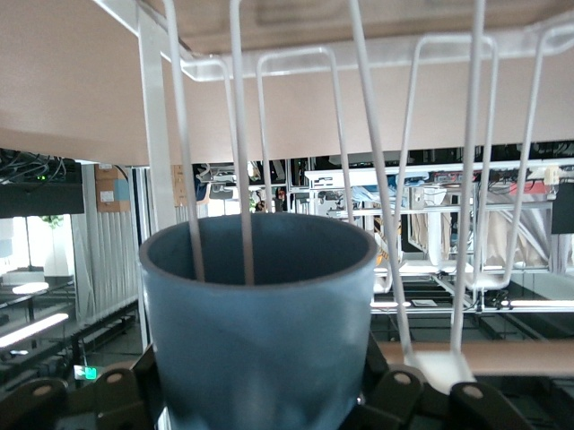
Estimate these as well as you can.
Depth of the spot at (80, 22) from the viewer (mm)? 175 mm
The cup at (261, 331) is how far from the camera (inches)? 3.3 in
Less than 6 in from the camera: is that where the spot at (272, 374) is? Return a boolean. true
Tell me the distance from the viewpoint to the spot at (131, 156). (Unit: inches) 26.5 in
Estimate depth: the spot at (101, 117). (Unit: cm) 37.1 cm
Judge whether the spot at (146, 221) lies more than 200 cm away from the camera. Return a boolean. false
